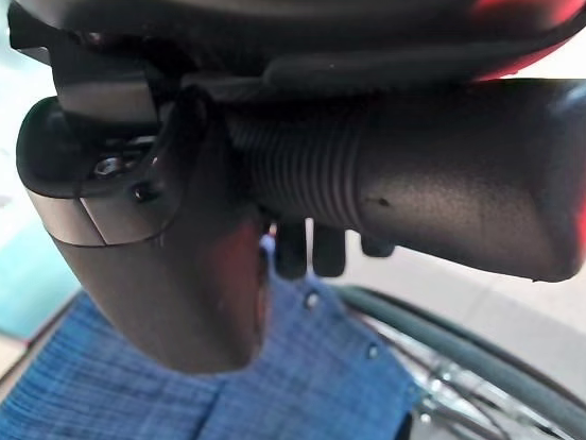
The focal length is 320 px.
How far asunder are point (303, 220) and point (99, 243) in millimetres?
56

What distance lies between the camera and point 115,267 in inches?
2.42

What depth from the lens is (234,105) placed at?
6.7cm

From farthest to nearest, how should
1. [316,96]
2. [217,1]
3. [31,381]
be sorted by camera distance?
[31,381]
[316,96]
[217,1]

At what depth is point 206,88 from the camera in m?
0.061

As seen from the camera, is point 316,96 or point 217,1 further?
point 316,96

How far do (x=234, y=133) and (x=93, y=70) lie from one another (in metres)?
0.027

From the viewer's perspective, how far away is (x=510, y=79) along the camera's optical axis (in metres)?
0.052

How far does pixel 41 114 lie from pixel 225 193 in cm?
3.5

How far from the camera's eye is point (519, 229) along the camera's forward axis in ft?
0.161

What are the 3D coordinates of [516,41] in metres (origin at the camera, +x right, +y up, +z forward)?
(0.033, 0.027, 0.048)

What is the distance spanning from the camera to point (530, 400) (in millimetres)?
185

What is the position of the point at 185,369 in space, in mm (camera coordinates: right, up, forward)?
(-27, -37, 81)

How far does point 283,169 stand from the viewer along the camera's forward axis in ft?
0.213

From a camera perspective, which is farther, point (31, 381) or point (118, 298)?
point (31, 381)

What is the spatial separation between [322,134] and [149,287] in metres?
0.046

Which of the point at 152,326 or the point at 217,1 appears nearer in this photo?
the point at 217,1

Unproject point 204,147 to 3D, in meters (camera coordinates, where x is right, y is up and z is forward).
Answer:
(-0.017, 0.014, 0.061)

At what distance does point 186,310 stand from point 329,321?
0.551 ft

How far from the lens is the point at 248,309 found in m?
0.081

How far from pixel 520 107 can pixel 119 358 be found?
0.132m

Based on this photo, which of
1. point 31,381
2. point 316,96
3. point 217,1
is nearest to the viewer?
point 217,1

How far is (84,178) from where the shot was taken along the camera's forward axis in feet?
0.177
